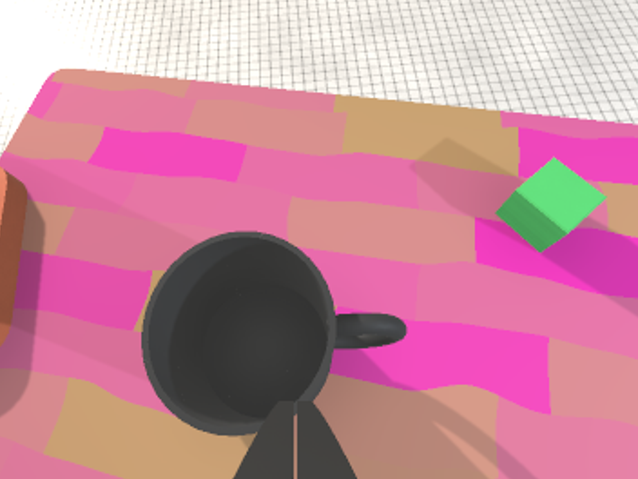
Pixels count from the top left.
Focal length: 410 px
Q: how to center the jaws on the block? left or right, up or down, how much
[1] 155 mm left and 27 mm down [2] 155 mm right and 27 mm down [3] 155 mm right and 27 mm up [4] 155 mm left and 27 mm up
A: [3] 155 mm right and 27 mm up
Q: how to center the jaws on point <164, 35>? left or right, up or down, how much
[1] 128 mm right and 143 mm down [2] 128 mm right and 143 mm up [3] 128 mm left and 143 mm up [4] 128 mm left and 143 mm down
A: [3] 128 mm left and 143 mm up
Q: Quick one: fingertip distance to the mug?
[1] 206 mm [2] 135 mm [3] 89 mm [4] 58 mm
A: [2] 135 mm
